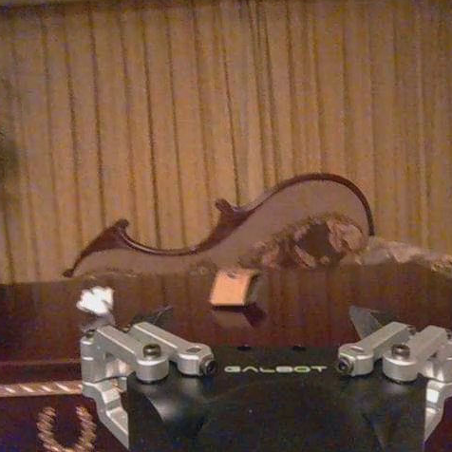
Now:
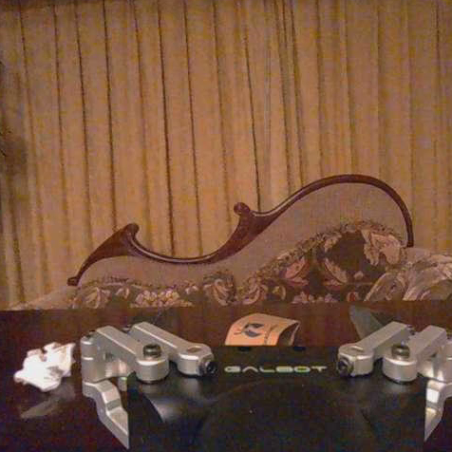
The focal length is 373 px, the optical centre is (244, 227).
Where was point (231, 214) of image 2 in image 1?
[212, 209]
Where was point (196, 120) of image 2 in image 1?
[179, 124]
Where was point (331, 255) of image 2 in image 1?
[302, 244]
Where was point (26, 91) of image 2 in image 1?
[16, 96]
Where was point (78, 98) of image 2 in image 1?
[67, 103]
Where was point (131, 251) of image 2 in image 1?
[122, 244]
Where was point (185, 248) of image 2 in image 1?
[171, 241]
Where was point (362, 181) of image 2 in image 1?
[329, 179]
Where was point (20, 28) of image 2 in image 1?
[10, 37]
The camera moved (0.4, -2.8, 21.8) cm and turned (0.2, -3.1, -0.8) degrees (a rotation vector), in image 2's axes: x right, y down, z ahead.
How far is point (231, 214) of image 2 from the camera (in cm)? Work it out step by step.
In image 1: (212, 209)
Lens distortion: small
Corrected for the turn = (212, 209) rotated by (-0.2, 3.1, 0.8) degrees = (233, 210)
Disparity in y = 210 - 214 = -4 px, too small to triangulate
Depth by eye ~ 235.9 cm
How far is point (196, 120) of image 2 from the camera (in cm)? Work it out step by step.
In image 1: (179, 124)
Lens distortion: small
Corrected for the turn = (179, 124) rotated by (-0.2, 3.1, 0.8) degrees = (201, 125)
Disparity in x = 201 - 196 = 5 px, too small to triangulate
Depth by eye ~ 231.5 cm
